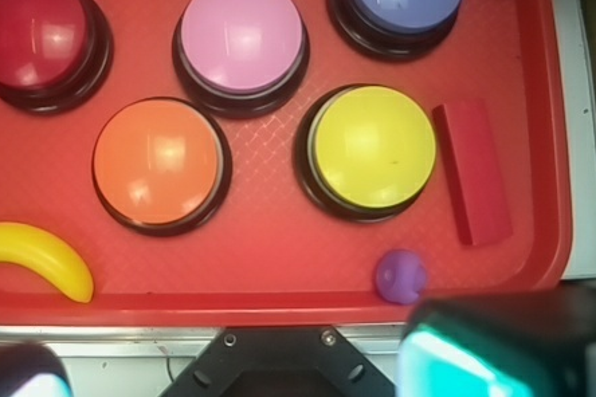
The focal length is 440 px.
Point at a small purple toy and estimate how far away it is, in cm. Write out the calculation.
Position in the image: (399, 274)
Edges: (400, 250), (400, 303)
Size in the image = 303 − 250 = 53 px
Actual size ≈ 3.2 cm
Depth = focal length × actual size / size in the image = 440 × 3.2 / 53 = 26.6 cm
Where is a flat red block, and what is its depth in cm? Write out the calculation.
Position in the image: (473, 172)
Edges: (457, 101), (488, 243)
Size in the image = √((488 − 457)² + (243 − 101)²) = 145 px
Actual size ≈ 9.1 cm
Depth = focal length × actual size / size in the image = 440 × 9.1 / 145 = 27.6 cm
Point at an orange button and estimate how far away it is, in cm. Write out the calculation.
Position in the image: (159, 160)
Edges: (161, 98), (161, 235)
Size in the image = 235 − 98 = 137 px
Actual size ≈ 7.9 cm
Depth = focal length × actual size / size in the image = 440 × 7.9 / 137 = 25.4 cm
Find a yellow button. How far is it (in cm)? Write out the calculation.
Position in the image: (372, 148)
Edges: (310, 147), (435, 147)
Size in the image = 435 − 310 = 125 px
Actual size ≈ 7.3 cm
Depth = focal length × actual size / size in the image = 440 × 7.3 / 125 = 25.7 cm
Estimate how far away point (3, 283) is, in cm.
28.0
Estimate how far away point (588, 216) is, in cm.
29.8
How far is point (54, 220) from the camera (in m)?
0.284
